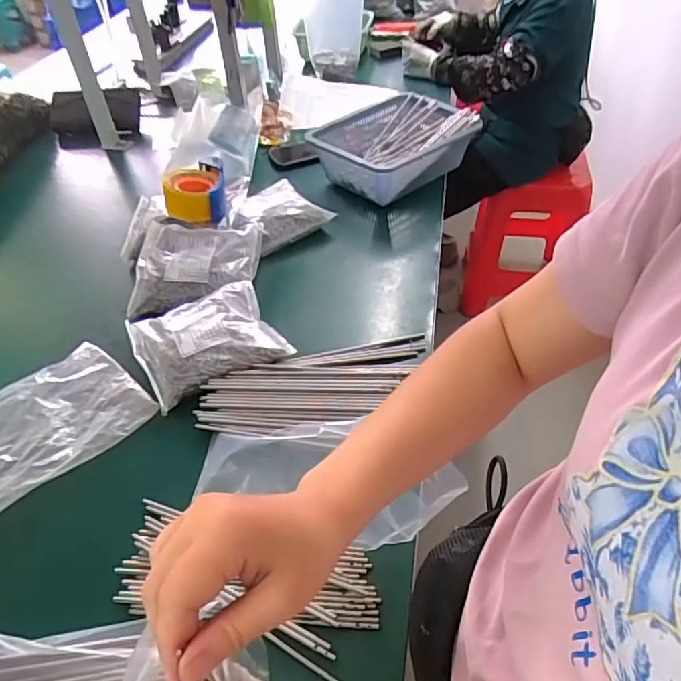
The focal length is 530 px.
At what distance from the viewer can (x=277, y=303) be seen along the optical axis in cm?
85.7

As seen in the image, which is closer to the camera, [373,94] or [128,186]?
[128,186]

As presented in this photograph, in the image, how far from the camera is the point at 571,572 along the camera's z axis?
291 millimetres

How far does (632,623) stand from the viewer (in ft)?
0.66

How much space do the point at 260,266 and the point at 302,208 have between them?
0.13 m

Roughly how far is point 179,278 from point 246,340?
184mm

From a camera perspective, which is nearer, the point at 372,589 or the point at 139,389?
the point at 372,589

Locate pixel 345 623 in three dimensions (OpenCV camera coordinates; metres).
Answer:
(0.005, 0.276, 0.491)

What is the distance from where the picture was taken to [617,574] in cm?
21.2

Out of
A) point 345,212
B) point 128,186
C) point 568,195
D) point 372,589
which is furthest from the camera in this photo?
point 568,195

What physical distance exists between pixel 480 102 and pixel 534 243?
2.405 feet

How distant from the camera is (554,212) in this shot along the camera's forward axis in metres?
1.66

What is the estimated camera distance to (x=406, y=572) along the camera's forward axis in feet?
1.71

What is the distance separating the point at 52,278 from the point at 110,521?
47.6cm

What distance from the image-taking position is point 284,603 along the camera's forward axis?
0.790 feet

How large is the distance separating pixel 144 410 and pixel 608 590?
2.009 ft

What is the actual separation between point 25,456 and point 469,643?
0.56 m

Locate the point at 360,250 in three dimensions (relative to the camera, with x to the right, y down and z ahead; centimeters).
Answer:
(3.7, -15.2, 94.9)

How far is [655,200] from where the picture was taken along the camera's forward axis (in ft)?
0.83

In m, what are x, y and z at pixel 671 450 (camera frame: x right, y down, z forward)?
(0.135, 0.045, 0.206)

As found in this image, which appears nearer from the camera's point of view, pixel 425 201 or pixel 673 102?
pixel 425 201

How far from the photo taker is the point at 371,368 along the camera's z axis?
71.8 centimetres

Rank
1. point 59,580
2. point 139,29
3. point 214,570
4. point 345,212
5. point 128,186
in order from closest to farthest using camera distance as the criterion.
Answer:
point 214,570, point 59,580, point 345,212, point 128,186, point 139,29
